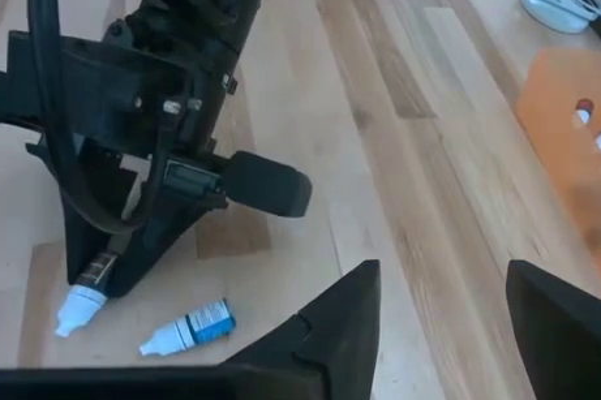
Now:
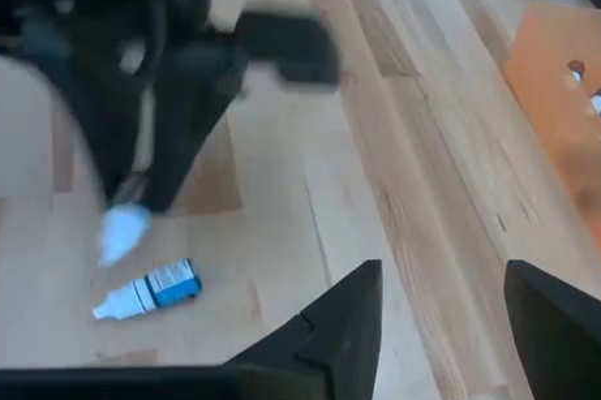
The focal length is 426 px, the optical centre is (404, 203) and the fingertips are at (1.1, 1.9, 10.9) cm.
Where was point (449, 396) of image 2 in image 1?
out of view
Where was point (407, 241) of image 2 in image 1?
[424, 280]
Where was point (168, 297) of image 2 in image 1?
[206, 336]
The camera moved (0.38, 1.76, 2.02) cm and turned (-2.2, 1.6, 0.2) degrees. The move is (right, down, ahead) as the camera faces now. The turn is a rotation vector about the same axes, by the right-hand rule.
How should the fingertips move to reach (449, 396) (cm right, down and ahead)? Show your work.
Same point in image 1: out of view, so can't triangulate
Depth by eye ~ 24.5 cm
Right of the camera = (x - centre x) * depth / focal length = (449 - 404) * 24.5 / 426 = 2.6 cm
Down from the camera = (y - centre y) * depth / focal length = (396 - 203) * 24.5 / 426 = 11.1 cm
From the fingertips = (right, down, depth) - fingertips = (2.6, 11.1, 24.5) - (1.1, 1.9, 10.9) = (1.5, 9.2, 13.6) cm
Would the fingertips close on that exact spot? no
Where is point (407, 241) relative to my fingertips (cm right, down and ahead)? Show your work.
Same point in image 1: (424, 280)
Lens distortion: small
Without the rotation = (424, 280) rotated by (2.2, -1.6, -0.2) degrees = (412, 263)
Parallax in y = 263 - 241 = 22 px
Pixels from centre = 263 - 203 = 60 px
Depth = (focal length * move down - pixels from centre * move ahead) / parallax = (426 * 1.76 - 60 * 2.02) / 22 = (749.76 - 121.2) / 22 = 628.56 / 22 = 28.6 cm
Right of the camera = (x - centre x) * depth / focal length = (407 - 404) * 28.6 / 426 = 0.2 cm
Down from the camera = (y - centre y) * depth / focal length = (241 - 203) * 28.6 / 426 = 2.6 cm
From the fingertips = (right, down, depth) - fingertips = (0.2, 2.6, 28.6) - (1.1, 1.9, 10.9) = (-0.9, 0.7, 17.7) cm
Would the fingertips close on that exact spot? no
